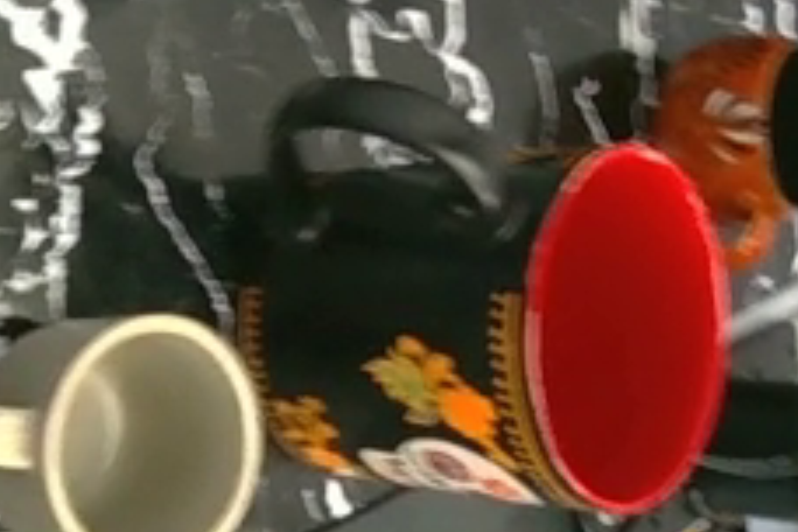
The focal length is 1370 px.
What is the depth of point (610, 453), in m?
0.42
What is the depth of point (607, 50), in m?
0.57
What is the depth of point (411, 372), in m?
0.38
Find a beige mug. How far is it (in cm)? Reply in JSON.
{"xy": [106, 439], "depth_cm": 38.9}
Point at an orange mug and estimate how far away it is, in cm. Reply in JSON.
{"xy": [743, 117], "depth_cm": 55.1}
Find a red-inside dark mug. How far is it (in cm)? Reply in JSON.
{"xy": [470, 323], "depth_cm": 36.2}
